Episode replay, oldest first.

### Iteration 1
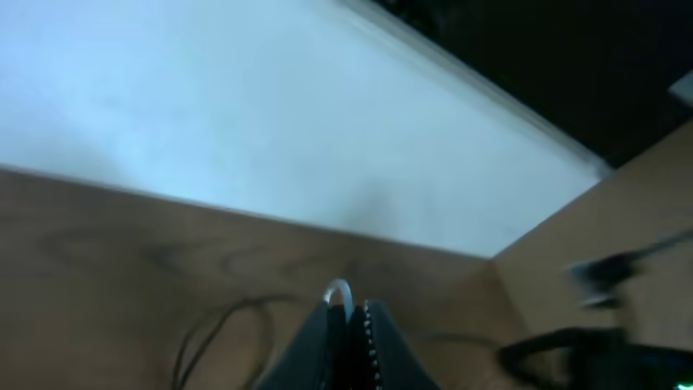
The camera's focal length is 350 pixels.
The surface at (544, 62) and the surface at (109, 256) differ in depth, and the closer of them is the surface at (109, 256).

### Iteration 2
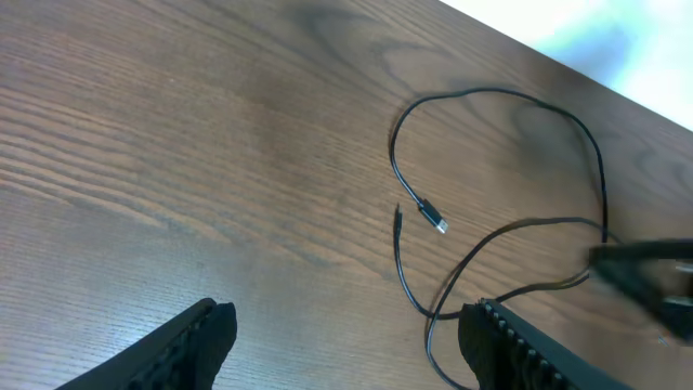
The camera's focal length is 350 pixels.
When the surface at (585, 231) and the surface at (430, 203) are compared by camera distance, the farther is the surface at (585, 231).
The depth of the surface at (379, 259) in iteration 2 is 38.6 cm.
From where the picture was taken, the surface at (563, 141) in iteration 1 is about 72.9 cm away.
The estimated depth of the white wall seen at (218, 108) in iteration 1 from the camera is 44.9 cm.
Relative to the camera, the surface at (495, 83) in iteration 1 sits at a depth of 60.5 cm.
